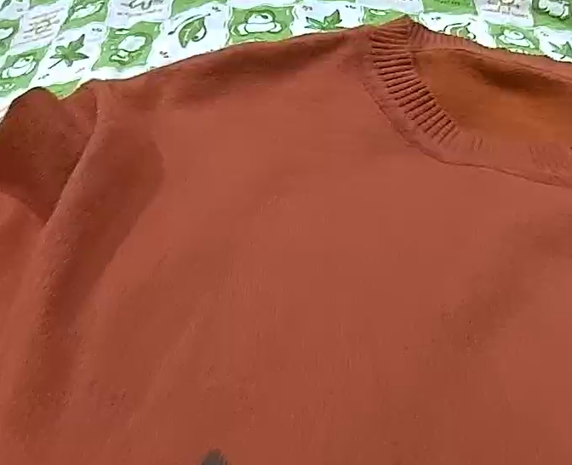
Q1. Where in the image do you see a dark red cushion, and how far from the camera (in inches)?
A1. I can't spot any dark red cushion.

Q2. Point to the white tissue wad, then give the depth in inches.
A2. I can't spot any white tissue wad.

